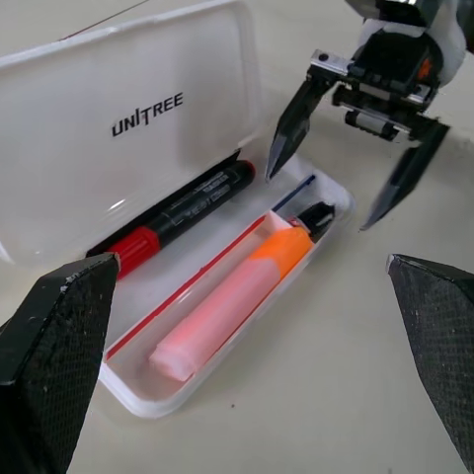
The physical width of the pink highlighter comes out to 2.1 cm.
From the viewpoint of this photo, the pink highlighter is 17.0 cm away.
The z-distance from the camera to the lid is 19.8 cm.
